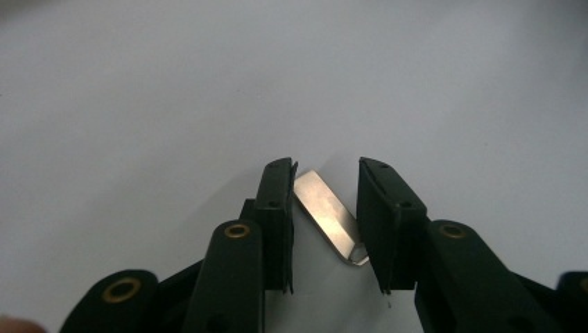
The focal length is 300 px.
<question>ok so pixel 144,121 and pixel 114,254, which one is further away from the camera in this shot</question>
<answer>Pixel 144,121</answer>
<question>Looking at this photo, would you say pixel 461,81 is nearer to the camera than the small flat metal plate at 330,214? True or false?</question>
<answer>False</answer>
<question>Depth estimate for pixel 330,47, please. No need to be exact.</question>
<answer>About 16 cm</answer>
<question>Checking: how far is pixel 419,194 from my camera right now? No need to be exact.</question>
<answer>About 12 cm</answer>
